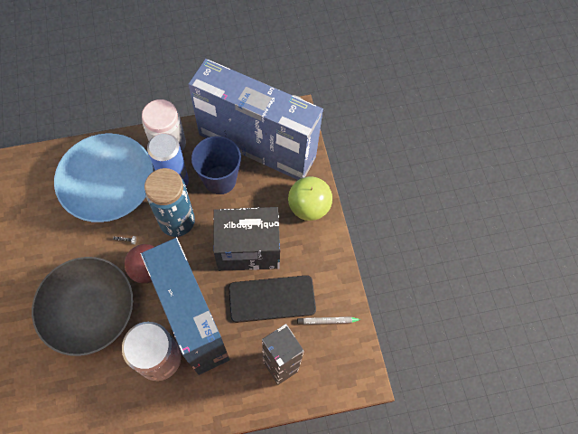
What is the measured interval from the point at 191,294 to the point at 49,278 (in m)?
0.314

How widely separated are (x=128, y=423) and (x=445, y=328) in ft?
3.571

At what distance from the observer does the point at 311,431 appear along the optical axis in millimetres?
1624

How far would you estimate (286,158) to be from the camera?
1.044 m

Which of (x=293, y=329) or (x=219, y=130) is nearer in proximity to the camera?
(x=293, y=329)

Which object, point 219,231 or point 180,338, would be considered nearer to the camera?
point 180,338

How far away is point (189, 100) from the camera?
2.027m

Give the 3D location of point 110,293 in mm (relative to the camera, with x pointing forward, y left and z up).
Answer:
(999, 306, -131)

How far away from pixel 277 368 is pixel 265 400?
0.165 m

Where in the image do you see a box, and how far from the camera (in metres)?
(185, 306), 0.803 metres

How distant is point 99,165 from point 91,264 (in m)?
0.204

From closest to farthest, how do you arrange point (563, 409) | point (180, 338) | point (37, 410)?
point (180, 338) < point (37, 410) < point (563, 409)

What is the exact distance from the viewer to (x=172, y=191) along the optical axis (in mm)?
916

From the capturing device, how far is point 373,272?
71.13 inches

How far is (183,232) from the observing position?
1034mm

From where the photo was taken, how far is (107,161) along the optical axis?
109.7 centimetres

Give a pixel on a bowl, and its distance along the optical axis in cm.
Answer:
(102, 177), 108.4 cm

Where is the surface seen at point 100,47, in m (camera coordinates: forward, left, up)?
(2.104, 0.681, 0.612)

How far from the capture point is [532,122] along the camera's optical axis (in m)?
2.030

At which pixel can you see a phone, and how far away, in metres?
(272, 298), 1.001 metres
